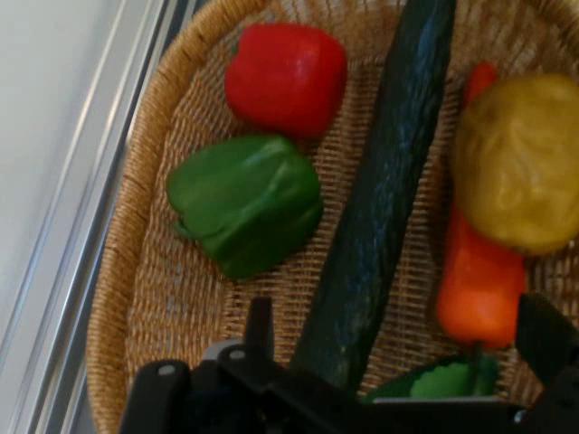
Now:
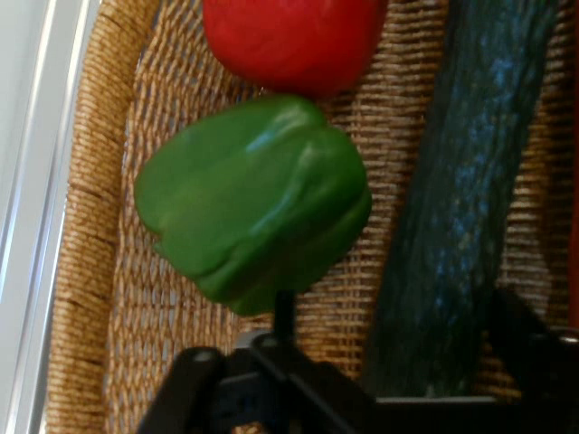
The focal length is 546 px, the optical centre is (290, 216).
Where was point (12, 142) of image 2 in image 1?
[56, 160]
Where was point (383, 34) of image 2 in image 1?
[342, 106]
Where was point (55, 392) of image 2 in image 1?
[98, 308]
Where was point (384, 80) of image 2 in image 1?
[340, 135]
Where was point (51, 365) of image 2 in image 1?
[97, 290]
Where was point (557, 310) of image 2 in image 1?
[437, 289]
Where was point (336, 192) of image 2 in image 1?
[299, 195]
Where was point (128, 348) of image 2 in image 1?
[146, 293]
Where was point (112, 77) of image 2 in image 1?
[159, 112]
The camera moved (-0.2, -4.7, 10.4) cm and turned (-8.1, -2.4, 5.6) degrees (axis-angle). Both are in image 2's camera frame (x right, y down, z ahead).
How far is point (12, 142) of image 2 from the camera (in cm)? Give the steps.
Same point in image 1: (56, 160)
Lens distortion: small
Corrected for the turn = (56, 160) rotated by (8.1, 2.4, -5.6) degrees = (70, 105)
Parallax in x = 70 - 12 = 58 px
Pixels from centre = 70 - 290 = -220 px
Depth = (focal length * move right - pixels from centre * move ahead) / parallax = (546 * (-0.2) - (-220) * 10.4) / 58 = (-109.2 - (-2288)) / 58 = 2178.8 / 58 = 37.6 cm
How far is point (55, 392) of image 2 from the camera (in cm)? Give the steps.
Same point in image 1: (98, 308)
Lens distortion: small
Corrected for the turn = (98, 308) rotated by (8.1, 2.4, -5.6) degrees = (132, 246)
Parallax in y = 246 - 392 = -146 px
Pixels from centre = 246 - 216 = 30 px
Depth = (focal length * move down - pixels from centre * move ahead) / parallax = (546 * (-4.7) - 30 * 10.4) / (-146) = (-2566.2 - 312) / (-146) = -2878.2 / (-146) = 19.7 cm
